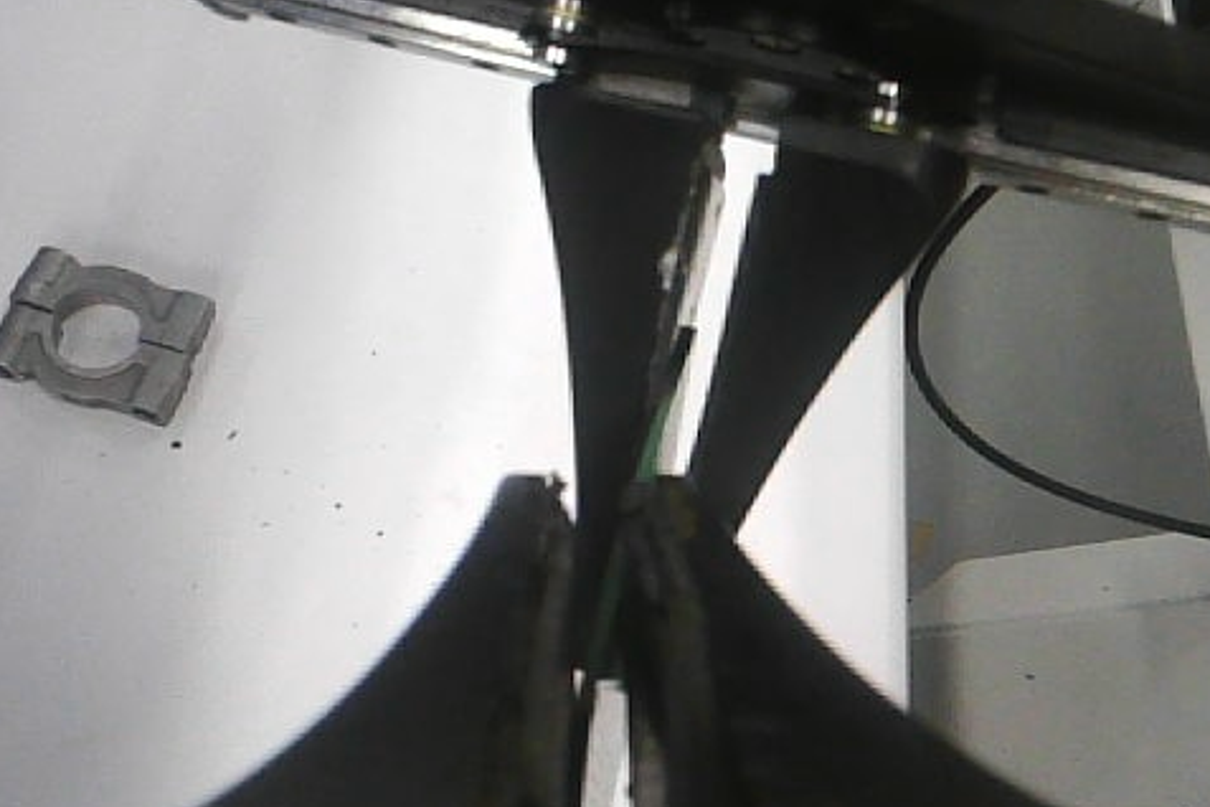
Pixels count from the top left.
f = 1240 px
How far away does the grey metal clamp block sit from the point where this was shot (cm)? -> 34.7
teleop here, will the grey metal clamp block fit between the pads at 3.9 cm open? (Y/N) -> N
